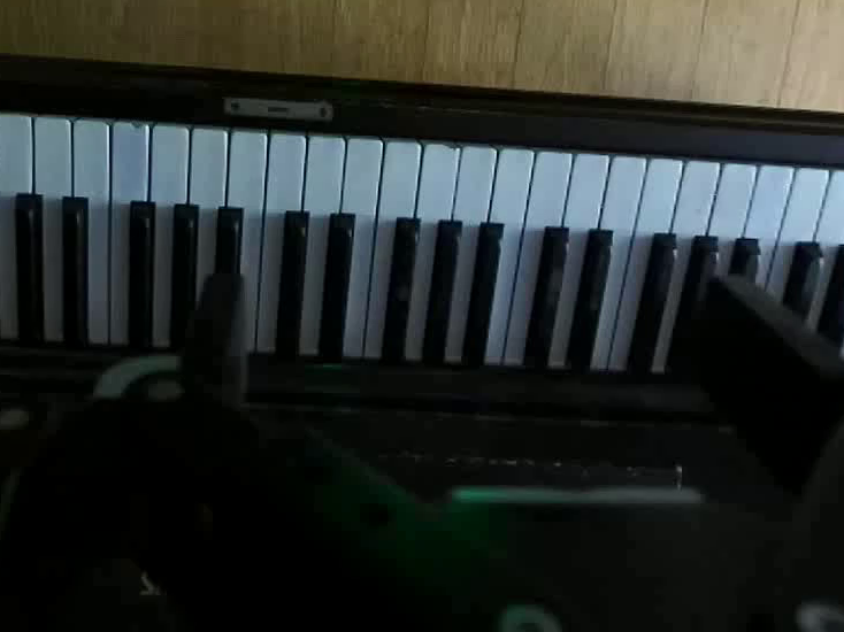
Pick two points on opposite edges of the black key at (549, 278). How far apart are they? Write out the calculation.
True span ~ 9.6 cm
Endpoints: (534, 367), (558, 228)
Apparent span = sqrt((558 - 534)**2 + (367 - 228)**2) = 141 px
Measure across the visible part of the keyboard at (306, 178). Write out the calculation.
True span ~ 18.4 cm
Endpoints: (295, 361), (313, 80)
Apparent span = sqrt((313 - 295)**2 + (361 - 80)**2) = 282 px
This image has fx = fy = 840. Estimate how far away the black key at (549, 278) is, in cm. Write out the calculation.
Distance from the camera = focal length * true span / apparent span = 840 * 9.6 / 141 = 57.2 cm
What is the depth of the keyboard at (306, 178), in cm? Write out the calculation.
Distance from the camera = focal length * true span / apparent span = 840 * 18.4 / 282 = 54.8 cm
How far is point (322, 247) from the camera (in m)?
0.54
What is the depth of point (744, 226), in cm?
54.0
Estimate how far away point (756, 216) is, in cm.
53.8
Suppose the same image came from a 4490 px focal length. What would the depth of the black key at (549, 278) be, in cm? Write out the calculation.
Distance from the camera = focal length * true span / apparent span = 4490 * 9.6 / 141 = 305.7 cm
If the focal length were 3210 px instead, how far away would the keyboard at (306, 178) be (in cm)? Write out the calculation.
Distance from the camera = focal length * true span / apparent span = 3210 * 18.4 / 282 = 209.4 cm
